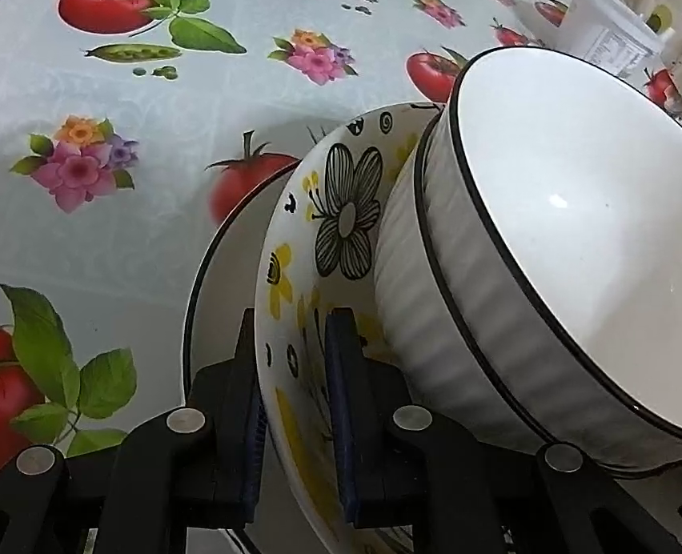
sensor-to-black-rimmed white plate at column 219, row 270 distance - 12.9 cm
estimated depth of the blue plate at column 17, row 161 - No blue plate visible
